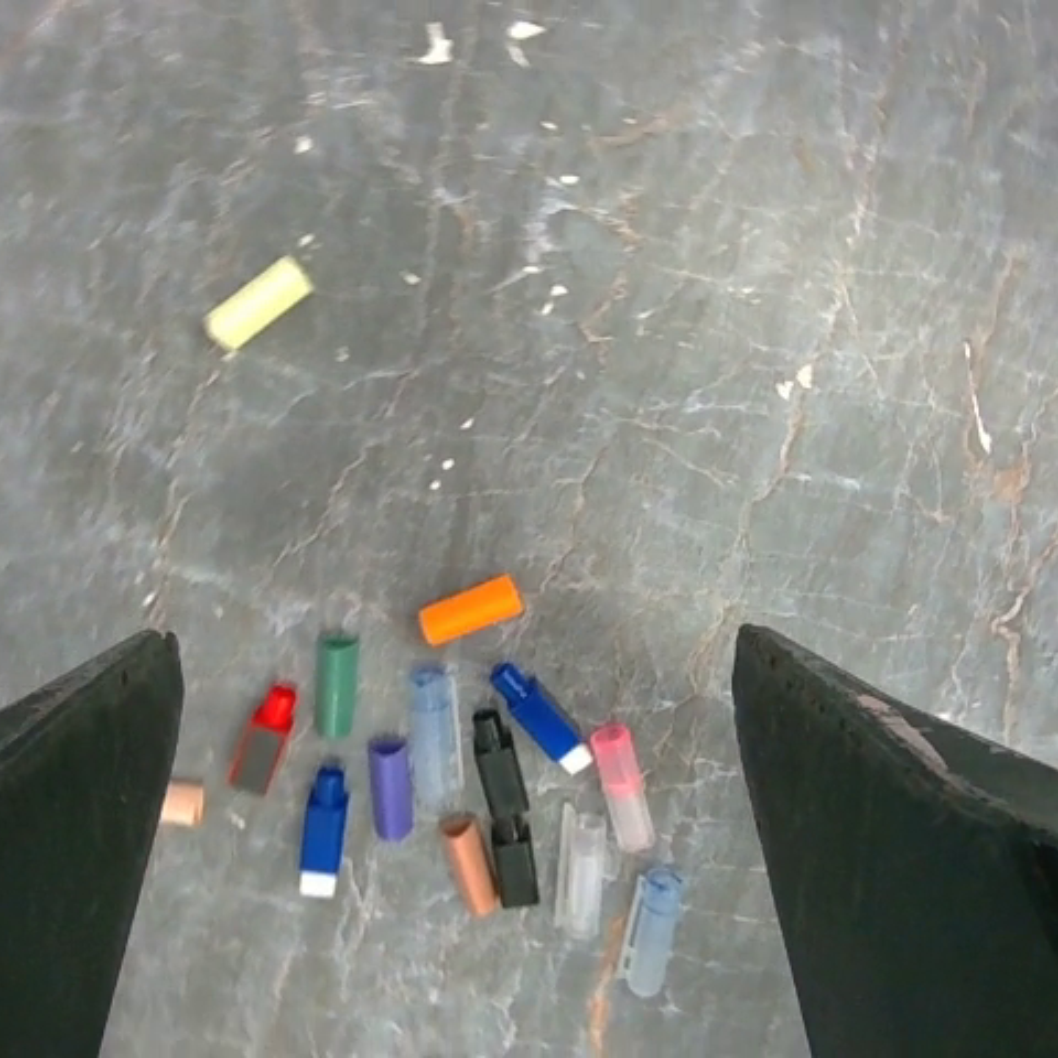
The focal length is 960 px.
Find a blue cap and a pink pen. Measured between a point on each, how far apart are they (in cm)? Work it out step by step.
Blue cap: at (536, 710), depth ~ 29.3 cm
Pink pen: at (622, 781), depth ~ 30.0 cm
Difference in the image plane ~ 3.6 cm
Depth difference = 30.0 - 29.3 = 0.7 cm
Straight-line distance = sqrt(difference in the image plane**2 + depth difference**2) = sqrt(3.6**2 + 0.7**2) = 3.7 cm
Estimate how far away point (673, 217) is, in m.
0.277
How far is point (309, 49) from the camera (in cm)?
26.7
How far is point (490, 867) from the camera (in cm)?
31.4
